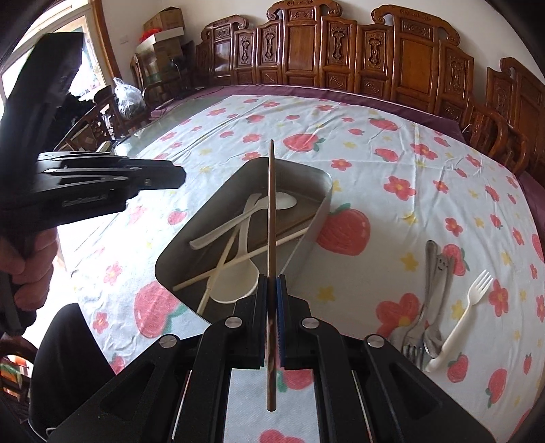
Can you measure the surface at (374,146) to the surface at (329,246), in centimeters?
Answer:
around 26.7 centimeters
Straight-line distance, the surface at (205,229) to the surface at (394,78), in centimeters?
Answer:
around 123.4 centimeters
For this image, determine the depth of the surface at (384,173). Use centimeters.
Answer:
around 31.0 centimeters
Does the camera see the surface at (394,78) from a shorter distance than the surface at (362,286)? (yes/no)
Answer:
no
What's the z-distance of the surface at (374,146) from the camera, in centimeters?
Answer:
around 36.5 centimeters
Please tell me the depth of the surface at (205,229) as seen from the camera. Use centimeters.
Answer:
around 24.6 centimeters
